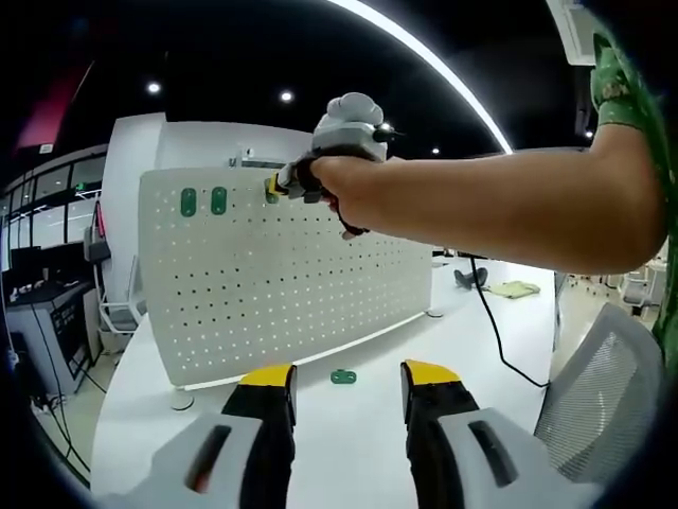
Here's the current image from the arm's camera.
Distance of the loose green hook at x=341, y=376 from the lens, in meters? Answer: 0.349 meters
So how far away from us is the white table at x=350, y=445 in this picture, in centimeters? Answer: 20.8 centimeters
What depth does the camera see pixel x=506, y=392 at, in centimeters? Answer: 24.8 centimeters
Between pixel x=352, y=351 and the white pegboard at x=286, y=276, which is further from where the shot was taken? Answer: Pixel x=352, y=351
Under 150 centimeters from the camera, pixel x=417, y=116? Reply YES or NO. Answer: NO
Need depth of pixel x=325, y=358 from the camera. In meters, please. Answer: 0.435 meters
